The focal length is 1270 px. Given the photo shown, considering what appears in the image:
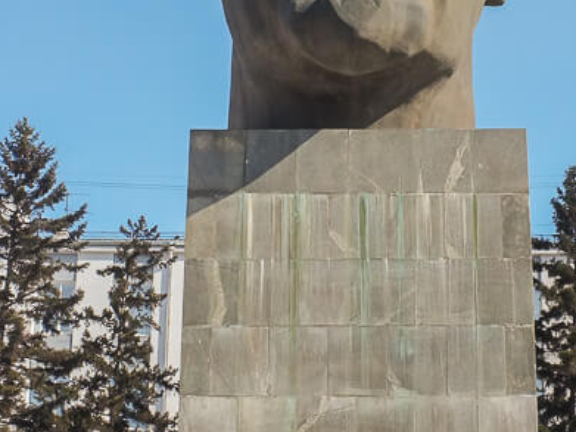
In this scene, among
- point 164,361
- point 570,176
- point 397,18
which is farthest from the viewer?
point 164,361

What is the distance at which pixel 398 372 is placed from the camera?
25.5ft

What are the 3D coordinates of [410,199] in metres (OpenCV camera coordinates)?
(0.78, -0.10, 8.09)

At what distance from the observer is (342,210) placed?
26.6 feet

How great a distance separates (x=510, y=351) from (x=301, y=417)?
4.40ft

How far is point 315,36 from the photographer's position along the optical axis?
25.4 ft

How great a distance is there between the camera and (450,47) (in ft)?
27.0

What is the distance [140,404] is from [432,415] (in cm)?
2294

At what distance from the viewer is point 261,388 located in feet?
25.6

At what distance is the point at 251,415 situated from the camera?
7760 mm

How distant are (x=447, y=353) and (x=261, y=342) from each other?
3.75ft

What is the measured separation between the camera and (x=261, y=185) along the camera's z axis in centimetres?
819

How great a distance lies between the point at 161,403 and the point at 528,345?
114 feet

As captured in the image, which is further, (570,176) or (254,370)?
(570,176)

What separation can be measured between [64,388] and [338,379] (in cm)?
2225

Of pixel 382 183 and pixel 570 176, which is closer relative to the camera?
pixel 382 183

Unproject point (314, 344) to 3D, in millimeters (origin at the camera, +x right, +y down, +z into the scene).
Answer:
(165, 785, 7847)

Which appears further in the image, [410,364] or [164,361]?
[164,361]

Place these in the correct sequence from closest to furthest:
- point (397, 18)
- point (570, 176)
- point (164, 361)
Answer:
point (397, 18) → point (570, 176) → point (164, 361)

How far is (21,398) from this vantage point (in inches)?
1165

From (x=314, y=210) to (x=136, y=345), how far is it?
2285 centimetres

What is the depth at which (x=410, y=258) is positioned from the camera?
7.98 metres

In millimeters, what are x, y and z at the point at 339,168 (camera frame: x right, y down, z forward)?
(333, -304, 8169)
